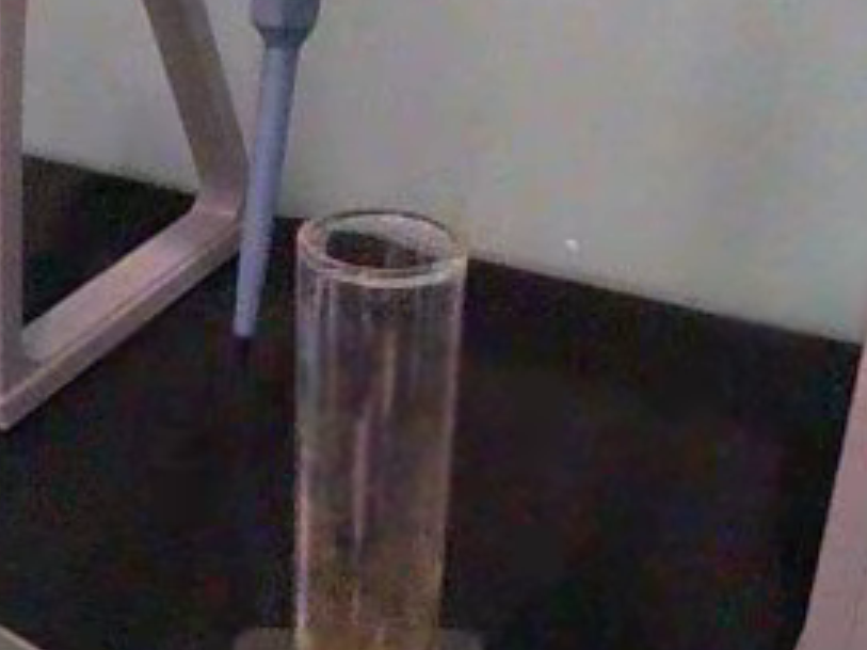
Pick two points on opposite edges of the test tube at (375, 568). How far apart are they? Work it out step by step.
Physical size ≈ 1.5 cm
Opposite edges: (295, 567), (439, 569)
Size in pixels = √((439 − 295)² + (569 − 567)²) = 144 px
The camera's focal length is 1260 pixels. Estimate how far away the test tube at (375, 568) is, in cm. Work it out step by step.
Depth = focal length × physical size ÷ size in pixels = 1260 × 1.5 ÷ 144 = 13.1 cm
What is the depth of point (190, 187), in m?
0.587
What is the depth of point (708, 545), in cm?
35.9
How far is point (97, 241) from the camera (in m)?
0.548
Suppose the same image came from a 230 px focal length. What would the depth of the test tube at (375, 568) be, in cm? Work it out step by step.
Depth = focal length × physical size ÷ size in pixels = 230 × 1.5 ÷ 144 = 2.4 cm
